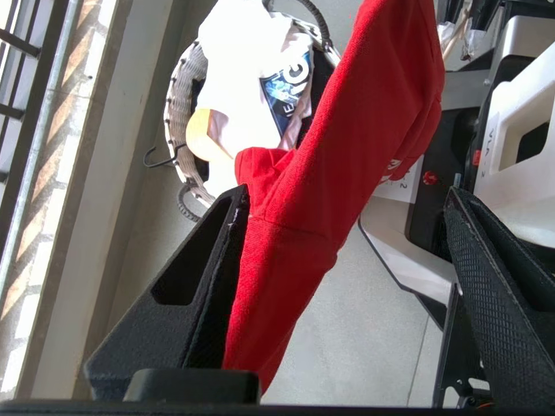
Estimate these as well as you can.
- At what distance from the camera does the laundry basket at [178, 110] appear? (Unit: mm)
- 774 millimetres
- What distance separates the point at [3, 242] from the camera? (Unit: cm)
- 83.0 centimetres
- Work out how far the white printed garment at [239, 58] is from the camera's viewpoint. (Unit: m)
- 0.723 metres
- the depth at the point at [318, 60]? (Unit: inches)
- 27.2 inches
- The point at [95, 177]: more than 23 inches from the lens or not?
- yes
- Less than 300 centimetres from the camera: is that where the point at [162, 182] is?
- yes
